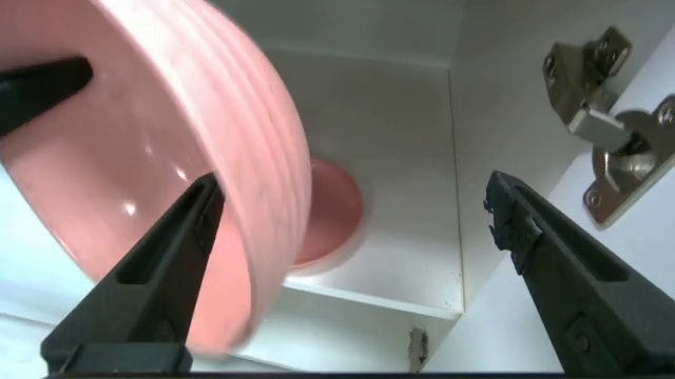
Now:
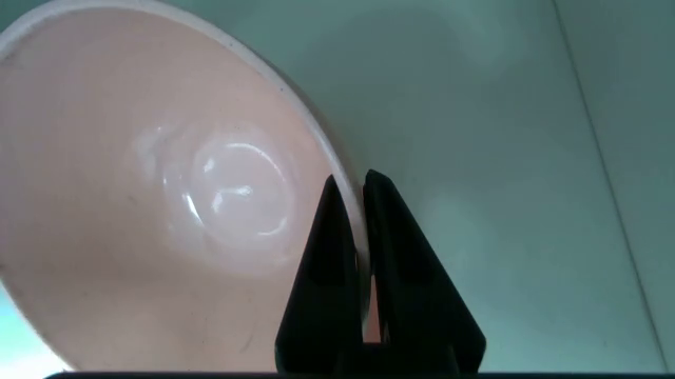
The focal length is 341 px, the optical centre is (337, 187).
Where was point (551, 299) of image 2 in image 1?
[427, 217]
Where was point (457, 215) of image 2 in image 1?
[396, 188]
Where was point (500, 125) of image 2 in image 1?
[418, 157]
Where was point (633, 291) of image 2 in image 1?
[455, 215]
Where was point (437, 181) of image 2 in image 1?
[389, 175]
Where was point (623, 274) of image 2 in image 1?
[453, 210]
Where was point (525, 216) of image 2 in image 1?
[422, 190]
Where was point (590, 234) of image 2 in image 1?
[445, 197]
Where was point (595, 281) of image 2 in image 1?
[443, 212]
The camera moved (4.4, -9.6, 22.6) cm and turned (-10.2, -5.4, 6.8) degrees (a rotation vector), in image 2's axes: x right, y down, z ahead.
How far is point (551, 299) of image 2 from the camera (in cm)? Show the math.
Match in image 1: (427, 217)
Lens distortion: small
Without the rotation = (427, 217) rotated by (10.2, 5.4, -6.8) degrees = (462, 143)
Shift in y = 143 − 299 = -156 px
Pixels from centre = 143 − 187 = -44 px
Depth = (focal length × move down − pixels from centre × move ahead) ÷ shift = (341 × (-9.6) − (-44) × 22.6) ÷ (-156) = (-3273.6 − (-994.4)) ÷ (-156) = -2279.2 ÷ (-156) = 14.6 cm
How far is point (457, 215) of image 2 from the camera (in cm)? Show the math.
Match in image 1: (396, 188)
Lens distortion: small
Without the rotation = (396, 188) rotated by (10.2, 5.4, -6.8) degrees = (427, 117)
Shift in y = 117 − 215 = -98 px
Pixels from centre = 117 − 187 = -70 px
Depth = (focal length × move down − pixels from centre × move ahead) ÷ shift = (341 × (-9.6) − (-70) × 22.6) ÷ (-98) = (-3273.6 − (-1582)) ÷ (-98) = -1691.6 ÷ (-98) = 17.3 cm
